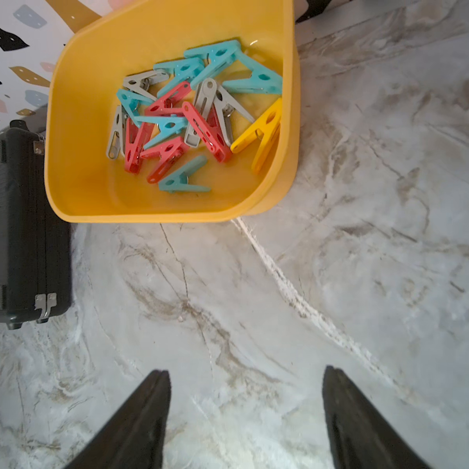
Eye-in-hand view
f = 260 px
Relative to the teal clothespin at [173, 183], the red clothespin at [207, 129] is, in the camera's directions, 1.5 inches right, 1.4 inches up and 1.3 inches back.
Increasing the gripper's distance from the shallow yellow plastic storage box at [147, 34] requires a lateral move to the right.
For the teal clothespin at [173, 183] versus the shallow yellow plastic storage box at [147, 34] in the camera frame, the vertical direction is down.
